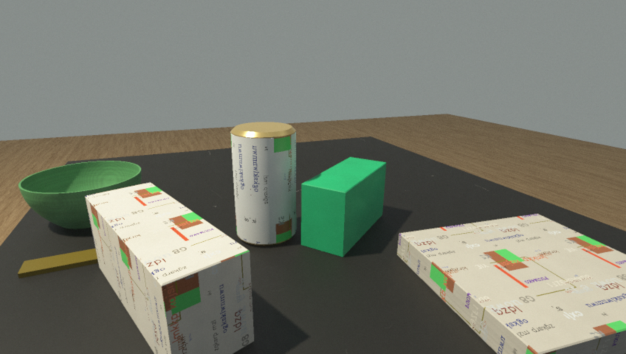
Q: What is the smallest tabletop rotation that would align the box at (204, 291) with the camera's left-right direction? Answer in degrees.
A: 47
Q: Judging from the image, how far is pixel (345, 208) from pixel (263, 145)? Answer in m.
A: 0.098
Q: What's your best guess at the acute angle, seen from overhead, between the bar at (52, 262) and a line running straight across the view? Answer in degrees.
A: 25
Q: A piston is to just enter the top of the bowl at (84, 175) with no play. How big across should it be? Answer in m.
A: 0.120
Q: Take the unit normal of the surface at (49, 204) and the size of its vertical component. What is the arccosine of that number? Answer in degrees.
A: 77
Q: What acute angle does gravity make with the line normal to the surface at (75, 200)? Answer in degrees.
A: 81
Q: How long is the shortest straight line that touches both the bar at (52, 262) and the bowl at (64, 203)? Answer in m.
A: 0.052
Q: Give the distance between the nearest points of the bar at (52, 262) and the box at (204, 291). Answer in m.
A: 0.007
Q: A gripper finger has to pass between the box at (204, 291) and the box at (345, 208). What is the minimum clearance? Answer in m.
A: 0.114
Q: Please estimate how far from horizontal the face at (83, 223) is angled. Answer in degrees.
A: 50
